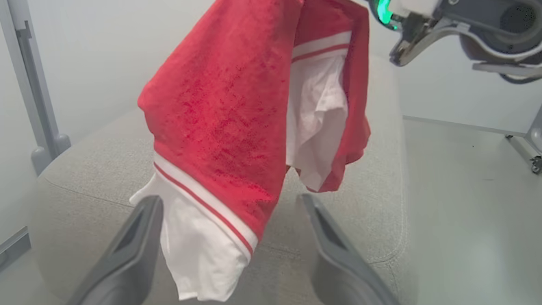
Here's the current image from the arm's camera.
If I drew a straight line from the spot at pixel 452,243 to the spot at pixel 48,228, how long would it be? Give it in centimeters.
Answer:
92.9 cm
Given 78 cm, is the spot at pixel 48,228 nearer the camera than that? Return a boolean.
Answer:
true
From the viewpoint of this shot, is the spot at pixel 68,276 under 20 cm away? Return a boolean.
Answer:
false
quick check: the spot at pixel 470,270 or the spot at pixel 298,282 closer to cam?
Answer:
the spot at pixel 298,282
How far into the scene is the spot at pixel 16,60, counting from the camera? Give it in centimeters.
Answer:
65.2 cm
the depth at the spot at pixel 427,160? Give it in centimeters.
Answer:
131.9 cm
